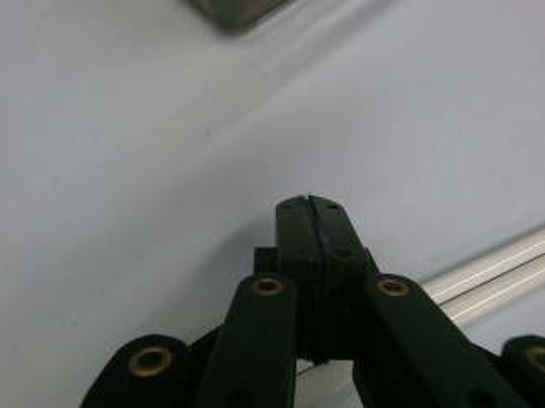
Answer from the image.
- How far is it from the surface at (387, 242) over to the surface at (365, 266)?
- ~5.1 centimeters
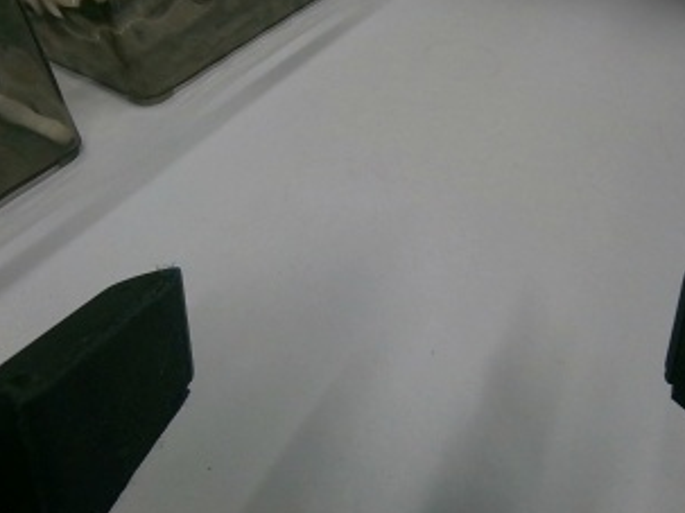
- How far is it from the surface at (23, 107) over to the surface at (627, 444)?
- ~21.4 centimeters
